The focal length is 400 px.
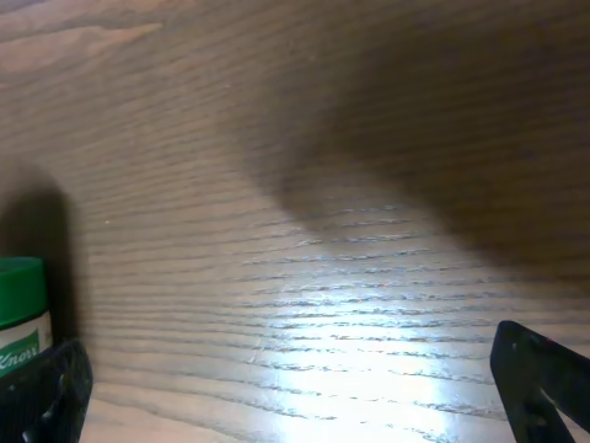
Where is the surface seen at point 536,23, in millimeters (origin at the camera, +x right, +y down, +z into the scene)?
(72, -59, 120)

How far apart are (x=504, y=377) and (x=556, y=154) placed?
0.229ft

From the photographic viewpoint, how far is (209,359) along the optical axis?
0.173 meters

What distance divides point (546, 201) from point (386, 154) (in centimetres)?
5.1

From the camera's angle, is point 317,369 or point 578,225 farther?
point 317,369

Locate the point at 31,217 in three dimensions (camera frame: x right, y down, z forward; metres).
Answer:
(-0.138, -0.002, 0.203)

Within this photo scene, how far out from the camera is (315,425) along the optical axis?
0.159 metres

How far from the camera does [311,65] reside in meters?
0.144

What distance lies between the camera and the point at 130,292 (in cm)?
18.4

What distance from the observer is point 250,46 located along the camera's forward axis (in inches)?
5.97

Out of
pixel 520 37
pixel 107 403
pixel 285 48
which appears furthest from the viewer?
pixel 107 403

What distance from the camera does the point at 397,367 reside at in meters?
0.145

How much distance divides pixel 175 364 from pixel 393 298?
0.341 ft

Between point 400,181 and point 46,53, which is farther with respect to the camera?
point 46,53

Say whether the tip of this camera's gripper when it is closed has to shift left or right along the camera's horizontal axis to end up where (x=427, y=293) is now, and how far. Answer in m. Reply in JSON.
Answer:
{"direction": "right", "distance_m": 0.049}

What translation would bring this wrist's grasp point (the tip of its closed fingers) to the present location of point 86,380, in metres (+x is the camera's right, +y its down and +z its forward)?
(-0.047, 0.005, 0.000)

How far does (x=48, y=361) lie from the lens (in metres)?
0.080

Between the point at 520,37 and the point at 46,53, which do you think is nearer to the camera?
the point at 520,37

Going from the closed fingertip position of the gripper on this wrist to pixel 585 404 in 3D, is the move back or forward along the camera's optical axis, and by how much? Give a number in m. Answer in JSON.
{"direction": "back", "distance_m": 0.026}

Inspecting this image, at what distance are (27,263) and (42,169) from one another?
48 mm

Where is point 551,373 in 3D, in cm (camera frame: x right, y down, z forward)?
(4.9, 2.9, 7.7)

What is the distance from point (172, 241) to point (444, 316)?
113 millimetres

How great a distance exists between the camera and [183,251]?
0.564ft

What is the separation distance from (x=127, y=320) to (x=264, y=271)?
78mm

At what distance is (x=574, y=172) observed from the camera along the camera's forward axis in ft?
0.396

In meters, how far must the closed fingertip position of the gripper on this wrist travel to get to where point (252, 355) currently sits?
0.075

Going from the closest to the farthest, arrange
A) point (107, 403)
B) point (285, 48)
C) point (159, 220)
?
point (285, 48) < point (159, 220) < point (107, 403)
